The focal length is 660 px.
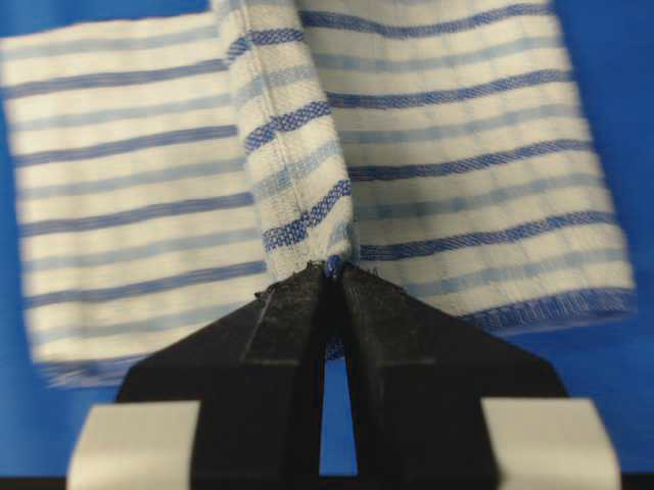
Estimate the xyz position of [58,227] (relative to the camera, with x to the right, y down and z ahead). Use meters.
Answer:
(-0.096, -0.010, 0.241)

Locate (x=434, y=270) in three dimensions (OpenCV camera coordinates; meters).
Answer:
(0.039, 0.005, 0.229)

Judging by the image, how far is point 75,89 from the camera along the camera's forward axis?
25.2cm

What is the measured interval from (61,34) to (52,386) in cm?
13.4

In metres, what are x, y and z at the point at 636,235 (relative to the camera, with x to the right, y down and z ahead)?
(0.114, -0.007, 0.241)

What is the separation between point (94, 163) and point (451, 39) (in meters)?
0.14

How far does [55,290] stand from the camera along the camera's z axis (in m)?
0.24

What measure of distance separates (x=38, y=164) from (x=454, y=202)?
0.15 m

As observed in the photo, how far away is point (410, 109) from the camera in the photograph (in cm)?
24.2

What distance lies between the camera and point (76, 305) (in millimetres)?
234

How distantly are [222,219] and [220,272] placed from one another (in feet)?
0.06

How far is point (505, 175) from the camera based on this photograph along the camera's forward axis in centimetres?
23.7

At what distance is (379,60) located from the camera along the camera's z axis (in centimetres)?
24.3

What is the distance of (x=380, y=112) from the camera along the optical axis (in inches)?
9.45

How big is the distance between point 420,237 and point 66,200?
0.13 m

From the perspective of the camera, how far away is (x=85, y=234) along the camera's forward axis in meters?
0.24

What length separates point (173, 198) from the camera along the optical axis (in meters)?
0.24

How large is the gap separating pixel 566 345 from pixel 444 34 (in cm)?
12.3
